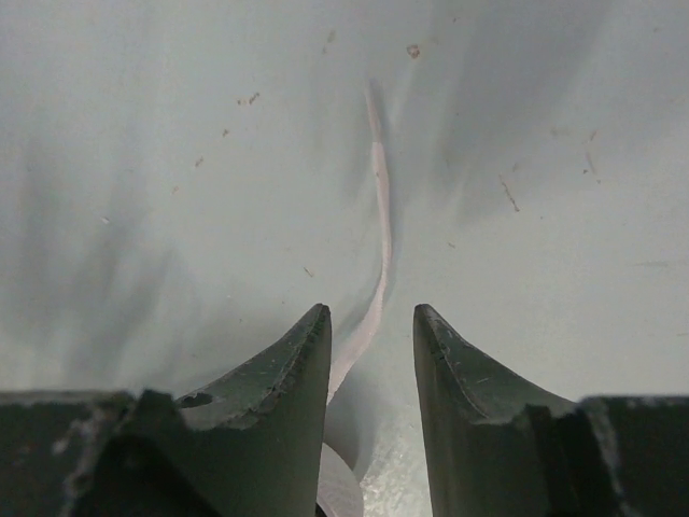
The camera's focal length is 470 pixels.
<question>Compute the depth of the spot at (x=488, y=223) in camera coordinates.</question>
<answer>roughly 6 inches</answer>
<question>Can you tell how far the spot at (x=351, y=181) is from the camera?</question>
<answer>roughly 7 inches</answer>
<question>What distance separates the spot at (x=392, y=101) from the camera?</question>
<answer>roughly 6 inches</answer>
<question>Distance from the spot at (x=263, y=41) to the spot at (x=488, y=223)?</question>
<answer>roughly 4 inches</answer>
